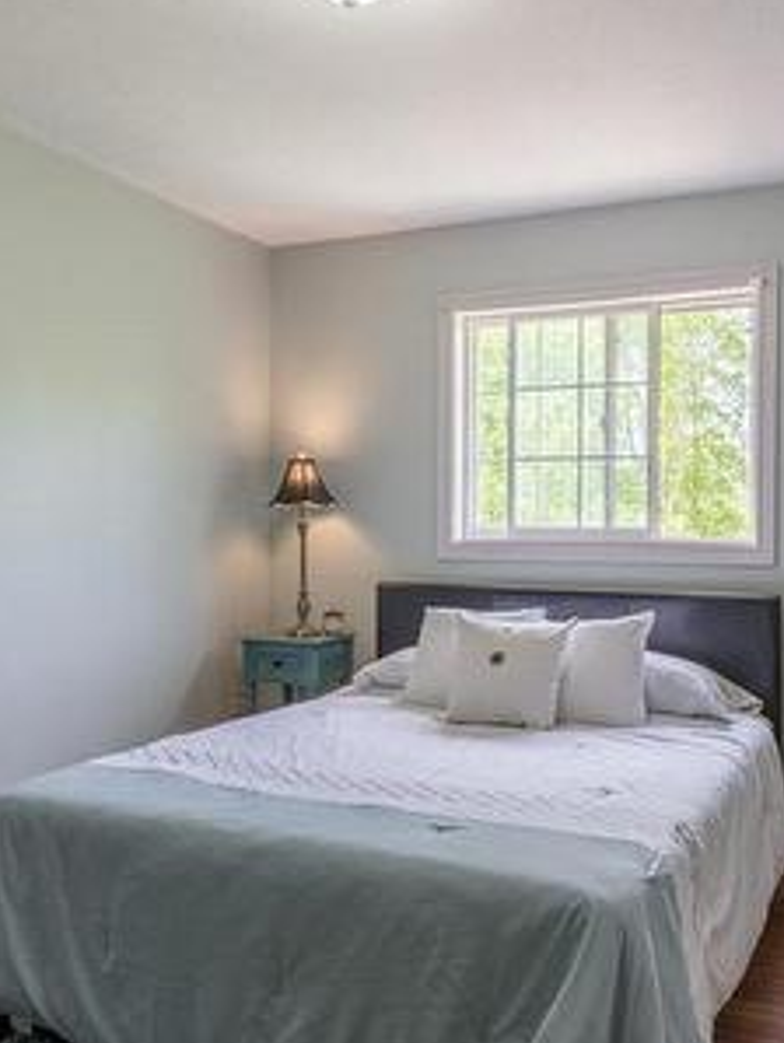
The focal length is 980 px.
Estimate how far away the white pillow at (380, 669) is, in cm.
369.3
